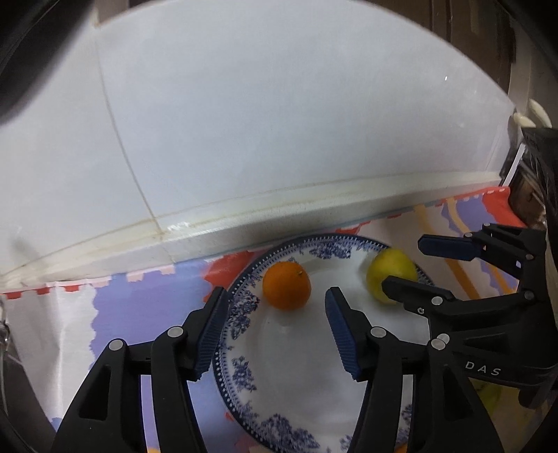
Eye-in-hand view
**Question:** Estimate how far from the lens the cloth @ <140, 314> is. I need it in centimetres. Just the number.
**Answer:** 17.4

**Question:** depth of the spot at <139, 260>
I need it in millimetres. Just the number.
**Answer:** 192

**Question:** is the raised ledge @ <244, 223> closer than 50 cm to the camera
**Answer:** yes

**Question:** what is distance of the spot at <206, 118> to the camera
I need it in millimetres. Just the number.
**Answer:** 133

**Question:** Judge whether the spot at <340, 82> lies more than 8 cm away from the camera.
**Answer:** yes

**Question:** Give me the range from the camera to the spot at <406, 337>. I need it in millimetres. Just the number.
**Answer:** 153

